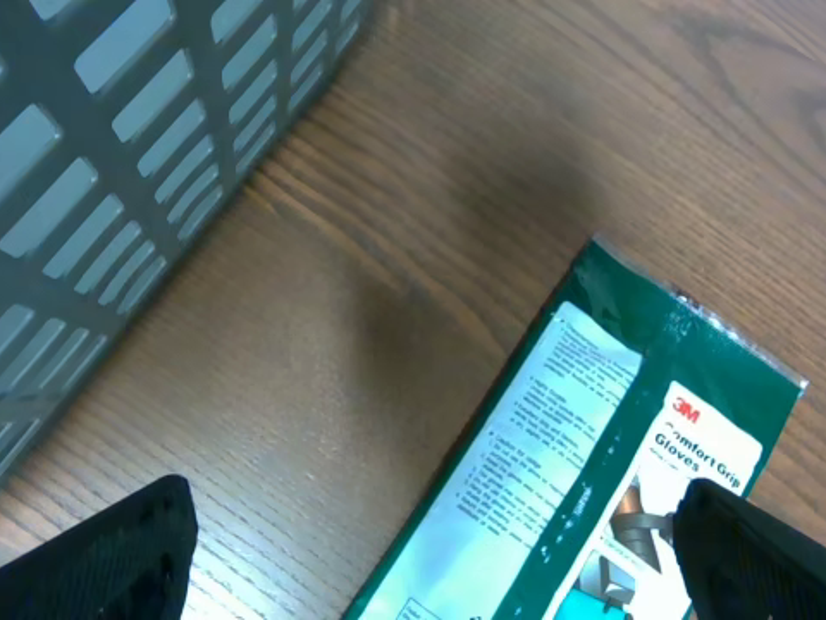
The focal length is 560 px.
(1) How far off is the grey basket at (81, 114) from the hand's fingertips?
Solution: 107 mm
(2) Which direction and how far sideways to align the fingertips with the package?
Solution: right 105 mm
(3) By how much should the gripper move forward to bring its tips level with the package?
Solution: 160 mm
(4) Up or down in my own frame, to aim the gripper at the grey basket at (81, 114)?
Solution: up
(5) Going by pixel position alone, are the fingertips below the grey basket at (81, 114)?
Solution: yes
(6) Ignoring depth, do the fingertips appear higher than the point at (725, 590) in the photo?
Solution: yes
